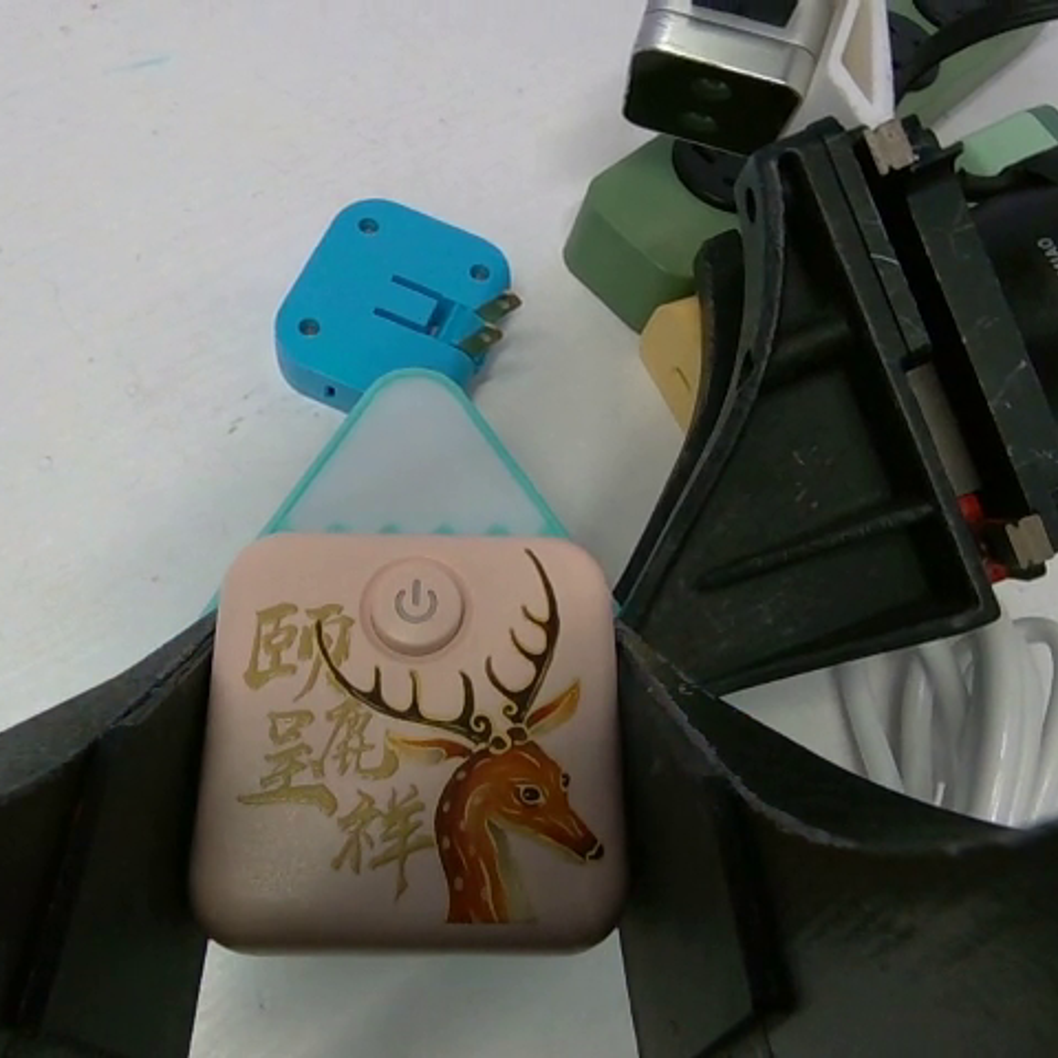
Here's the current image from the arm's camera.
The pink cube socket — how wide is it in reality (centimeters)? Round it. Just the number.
5

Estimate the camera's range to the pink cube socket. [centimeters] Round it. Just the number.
11

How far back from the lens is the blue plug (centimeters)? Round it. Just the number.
25

